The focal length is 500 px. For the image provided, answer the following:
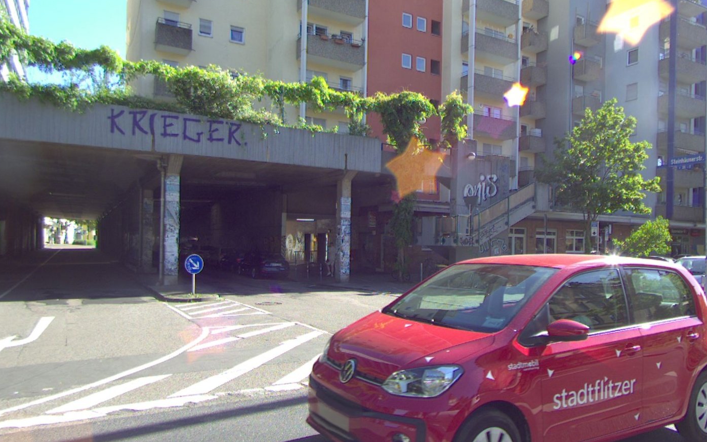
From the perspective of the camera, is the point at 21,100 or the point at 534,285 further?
the point at 21,100

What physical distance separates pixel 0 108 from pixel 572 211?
31414 millimetres

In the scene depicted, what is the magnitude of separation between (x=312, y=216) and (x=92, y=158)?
18.8m

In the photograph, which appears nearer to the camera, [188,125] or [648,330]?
[648,330]

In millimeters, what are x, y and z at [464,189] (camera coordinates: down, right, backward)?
(-1494, 5411, -24660)

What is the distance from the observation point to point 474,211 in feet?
75.5

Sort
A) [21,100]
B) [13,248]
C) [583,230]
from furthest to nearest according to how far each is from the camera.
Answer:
[13,248]
[583,230]
[21,100]

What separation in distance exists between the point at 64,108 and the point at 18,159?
751cm

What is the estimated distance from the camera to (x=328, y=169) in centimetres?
2382

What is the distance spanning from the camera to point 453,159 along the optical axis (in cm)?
2444

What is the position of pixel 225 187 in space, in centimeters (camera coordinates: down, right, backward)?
(-227, -900, -3480)

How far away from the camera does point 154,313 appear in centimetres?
1167

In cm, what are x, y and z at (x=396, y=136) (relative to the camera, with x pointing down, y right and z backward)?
(-382, 203, -2385)

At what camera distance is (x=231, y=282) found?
20.8m

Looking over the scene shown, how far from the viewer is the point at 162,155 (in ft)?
63.5

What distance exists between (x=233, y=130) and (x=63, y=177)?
15.0 m

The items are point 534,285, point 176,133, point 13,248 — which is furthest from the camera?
point 13,248

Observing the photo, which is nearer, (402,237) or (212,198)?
(402,237)

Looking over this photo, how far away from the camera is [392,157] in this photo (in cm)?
2401

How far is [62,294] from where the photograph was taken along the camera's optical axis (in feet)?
49.6

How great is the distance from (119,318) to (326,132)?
12.9m

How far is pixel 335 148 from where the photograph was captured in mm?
21629

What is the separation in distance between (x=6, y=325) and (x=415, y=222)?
1784cm
